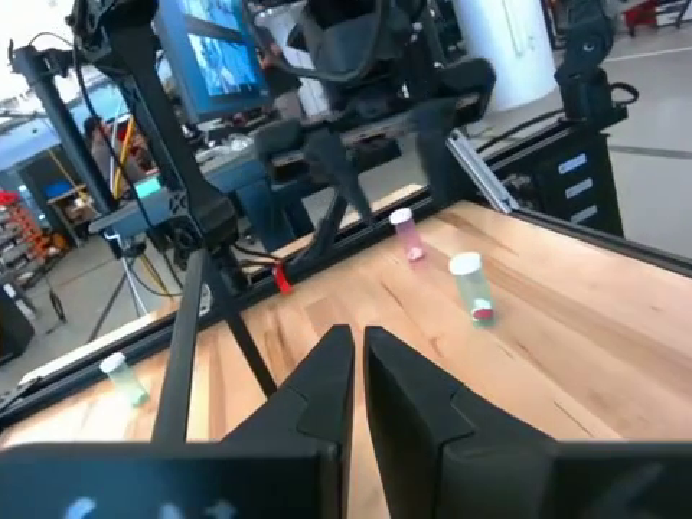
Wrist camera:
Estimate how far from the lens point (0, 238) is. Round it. 395 cm
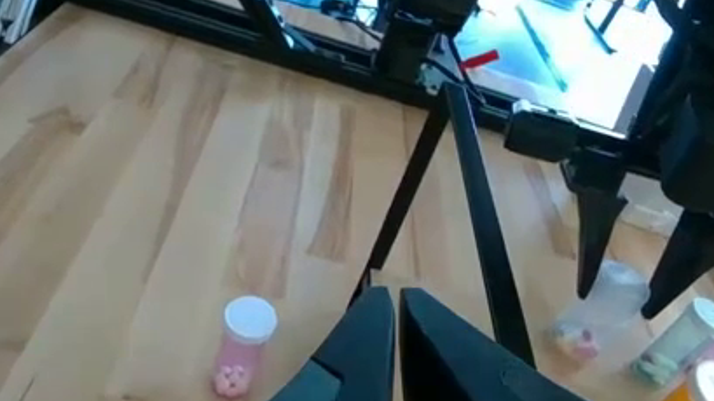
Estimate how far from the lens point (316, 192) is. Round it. 48 cm
